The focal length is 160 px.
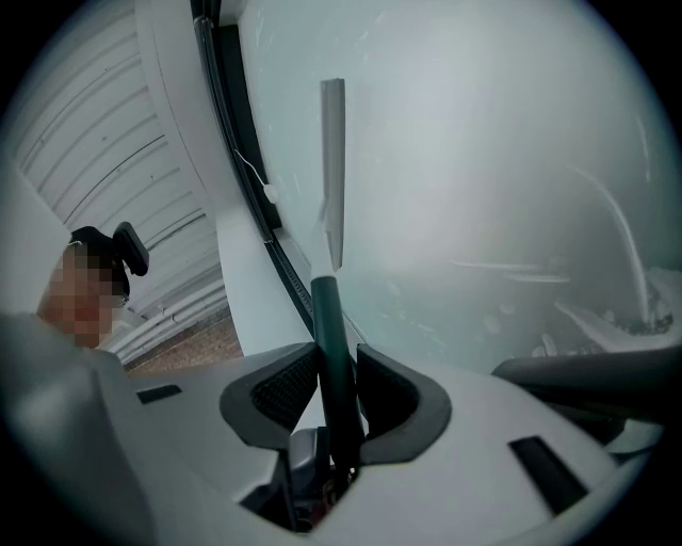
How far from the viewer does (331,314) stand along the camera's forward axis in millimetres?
103

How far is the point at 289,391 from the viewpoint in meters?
0.07

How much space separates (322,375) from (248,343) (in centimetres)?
55.6

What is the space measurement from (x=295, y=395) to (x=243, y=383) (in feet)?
0.12

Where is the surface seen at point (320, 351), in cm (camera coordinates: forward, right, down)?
(9.5, -1.2, 5.2)

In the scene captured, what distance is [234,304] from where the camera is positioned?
0.60 m

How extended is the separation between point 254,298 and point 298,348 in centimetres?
62.3

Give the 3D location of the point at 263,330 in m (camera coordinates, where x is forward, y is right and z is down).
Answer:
(0.534, -0.272, 0.225)

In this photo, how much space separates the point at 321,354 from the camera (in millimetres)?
94

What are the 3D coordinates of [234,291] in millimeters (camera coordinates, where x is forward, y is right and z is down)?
(633, -455, 103)

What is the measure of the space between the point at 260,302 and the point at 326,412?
602mm

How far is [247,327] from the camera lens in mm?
540

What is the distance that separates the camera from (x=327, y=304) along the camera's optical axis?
0.10 m

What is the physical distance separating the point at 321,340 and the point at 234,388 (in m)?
0.06

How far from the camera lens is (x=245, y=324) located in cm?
54.7

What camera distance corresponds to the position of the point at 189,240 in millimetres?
1123

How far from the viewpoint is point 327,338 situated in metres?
0.10
